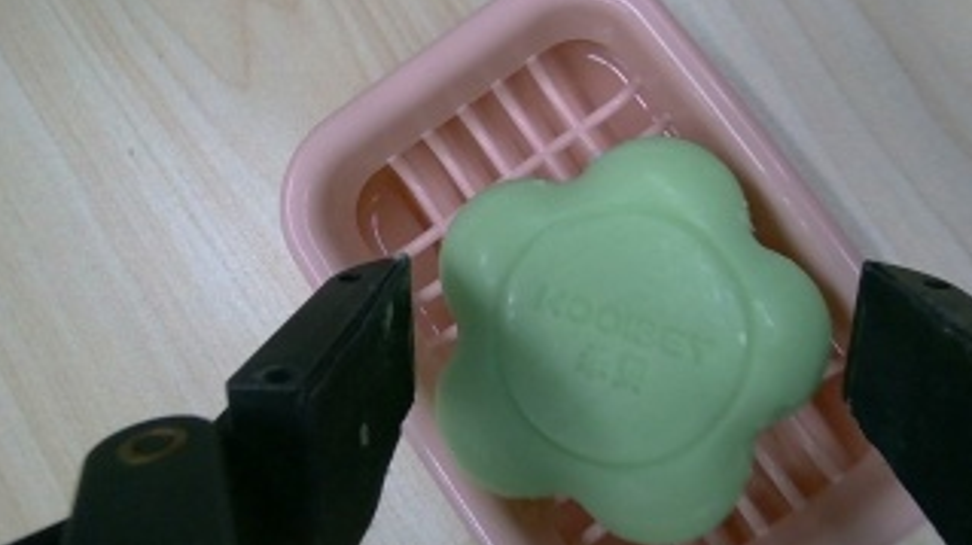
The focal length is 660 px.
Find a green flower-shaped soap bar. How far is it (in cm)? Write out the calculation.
Location: (644, 330)
Edges: (629, 536), (638, 141)
Apparent span = √((638 - 629)² + (536 - 141)²) = 395 px
Physical span ≈ 6.1 cm
Depth = focal length · physical span / apparent span = 660 · 6.1 / 395 = 10.2 cm
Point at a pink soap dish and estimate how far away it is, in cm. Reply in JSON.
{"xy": [568, 74], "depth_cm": 13.5}
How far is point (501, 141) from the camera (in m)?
0.137
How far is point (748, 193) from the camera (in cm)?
12.3
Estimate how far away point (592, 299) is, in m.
0.099
